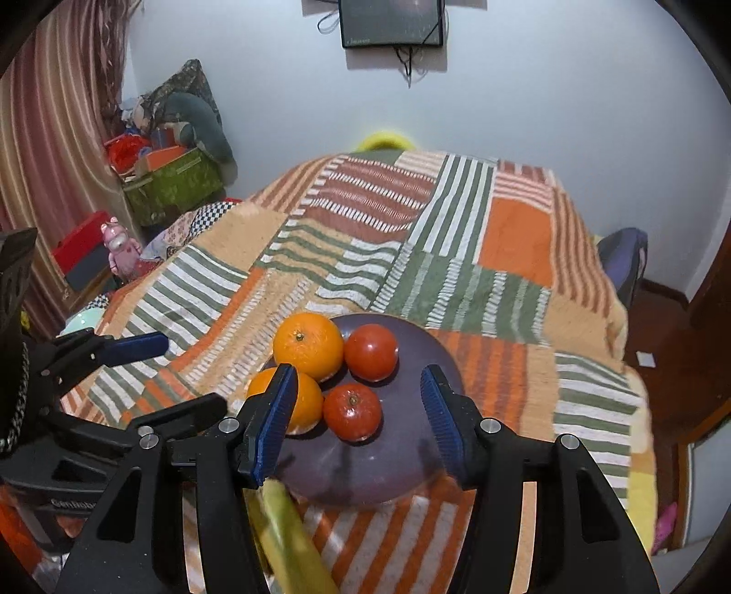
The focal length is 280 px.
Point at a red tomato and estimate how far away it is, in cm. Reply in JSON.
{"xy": [371, 347], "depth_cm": 23.5}
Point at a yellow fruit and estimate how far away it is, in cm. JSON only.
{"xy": [308, 341], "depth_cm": 23.5}
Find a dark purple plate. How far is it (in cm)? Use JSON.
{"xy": [323, 469], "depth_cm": 19.8}
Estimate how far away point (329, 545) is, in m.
0.147
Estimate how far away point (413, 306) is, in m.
0.330
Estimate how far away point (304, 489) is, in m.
0.180
